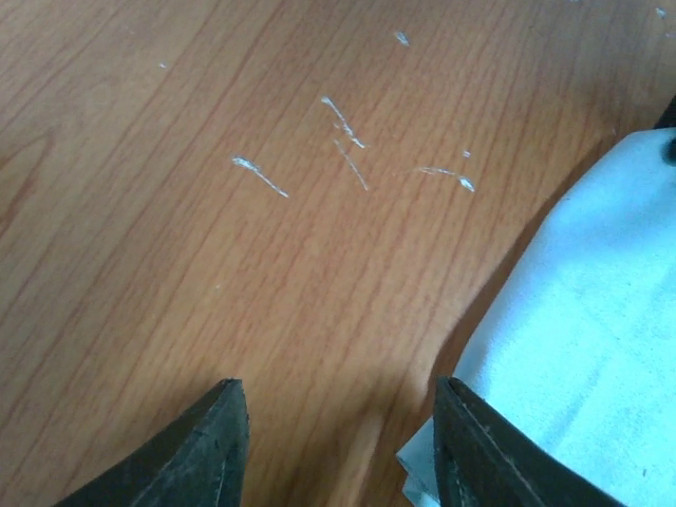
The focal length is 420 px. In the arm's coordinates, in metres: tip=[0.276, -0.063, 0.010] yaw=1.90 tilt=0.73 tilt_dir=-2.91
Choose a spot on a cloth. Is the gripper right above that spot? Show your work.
Cloth: at (568, 354)
Where the gripper would land: (338, 404)
Gap right in the picture ≈ 0.061 m
Gap up in the picture ≈ 0.013 m
Picture right, in the arm's axes = (cos(yaw), sin(yaw)) = (cos(1.90), sin(1.90)) = (-0.323, 0.946)
Picture up, in the arm's axes = (-sin(yaw), cos(yaw)) = (-0.946, -0.323)
Move = gap right · picture right + gap up · picture up = 0.061 · (-0.323, 0.946) + 0.013 · (-0.946, -0.323) = (-0.032, 0.054) m
New position = tip + move = (0.276, -0.063) + (-0.032, 0.054) = (0.244, -0.009) m
Length of the move = √((-0.032)² + 0.054²) = 0.063 m
Lined up (within 0.02 m)? 0.063 ≥ 0.02, so no
